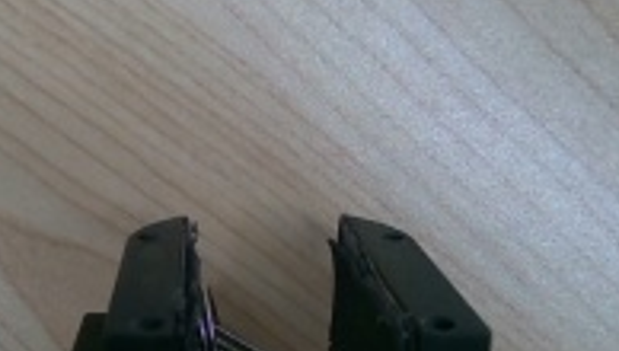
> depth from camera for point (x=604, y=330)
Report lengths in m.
Around 0.120 m
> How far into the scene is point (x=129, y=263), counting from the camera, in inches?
Around 3.2 in
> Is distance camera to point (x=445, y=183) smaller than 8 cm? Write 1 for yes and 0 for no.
0
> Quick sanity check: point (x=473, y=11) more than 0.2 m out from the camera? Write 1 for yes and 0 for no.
0
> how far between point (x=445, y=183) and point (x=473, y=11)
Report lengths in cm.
Around 2.8 cm
